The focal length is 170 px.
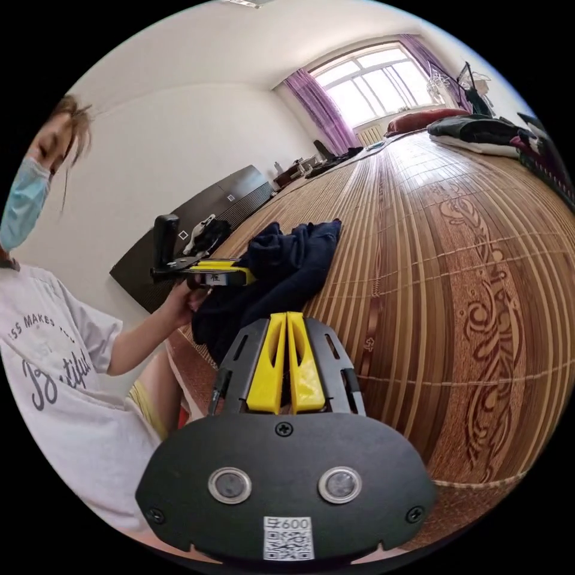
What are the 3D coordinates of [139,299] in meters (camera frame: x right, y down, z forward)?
(-1.398, 0.046, 1.218)

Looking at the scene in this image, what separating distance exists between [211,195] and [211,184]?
0.21 meters

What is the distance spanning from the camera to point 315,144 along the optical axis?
3.19 metres

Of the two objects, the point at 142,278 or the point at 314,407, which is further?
the point at 142,278

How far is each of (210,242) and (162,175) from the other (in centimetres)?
126.4

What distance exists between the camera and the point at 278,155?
8.184 feet

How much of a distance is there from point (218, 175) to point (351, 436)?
2.55 meters

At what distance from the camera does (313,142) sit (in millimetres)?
3208

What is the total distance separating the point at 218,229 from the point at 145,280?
0.87 metres

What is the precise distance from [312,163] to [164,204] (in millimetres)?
2406

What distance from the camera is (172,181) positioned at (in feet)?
4.61

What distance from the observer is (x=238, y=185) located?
6.341ft

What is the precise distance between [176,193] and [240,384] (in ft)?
7.26

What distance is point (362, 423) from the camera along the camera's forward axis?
4.3cm

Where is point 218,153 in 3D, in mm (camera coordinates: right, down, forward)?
(-976, -1971, 1759)

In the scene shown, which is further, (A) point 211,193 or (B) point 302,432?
(A) point 211,193

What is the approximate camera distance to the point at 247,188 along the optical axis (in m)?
2.03

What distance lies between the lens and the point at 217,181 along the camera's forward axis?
1780mm

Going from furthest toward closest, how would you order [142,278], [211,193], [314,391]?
[211,193]
[142,278]
[314,391]

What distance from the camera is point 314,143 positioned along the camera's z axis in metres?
3.19

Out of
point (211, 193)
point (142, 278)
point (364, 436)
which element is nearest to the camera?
point (364, 436)

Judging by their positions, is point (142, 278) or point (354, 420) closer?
point (354, 420)

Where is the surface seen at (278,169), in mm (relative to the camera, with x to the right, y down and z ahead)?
(-160, -2078, 2358)
